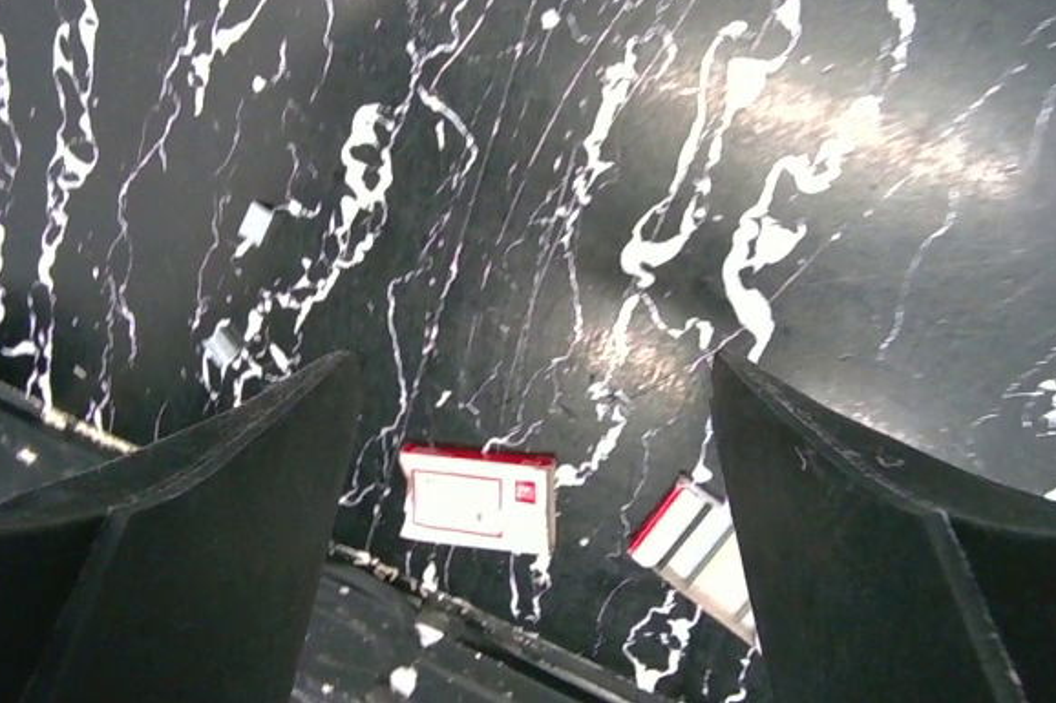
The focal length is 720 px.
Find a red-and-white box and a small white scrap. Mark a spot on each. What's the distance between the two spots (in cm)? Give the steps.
Red-and-white box: at (472, 497), depth ≈ 30.6 cm
Small white scrap: at (402, 680), depth ≈ 34.4 cm
Gap across the image ≈ 10.8 cm
Depth gap = 34.4 − 30.6 = 3.8 cm
Distance = √(gap across the image² + depth gap²) = √(10.8² + 3.8²) = 11.4 cm
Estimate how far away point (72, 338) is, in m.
0.366
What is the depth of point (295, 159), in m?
0.322
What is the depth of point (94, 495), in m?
0.075
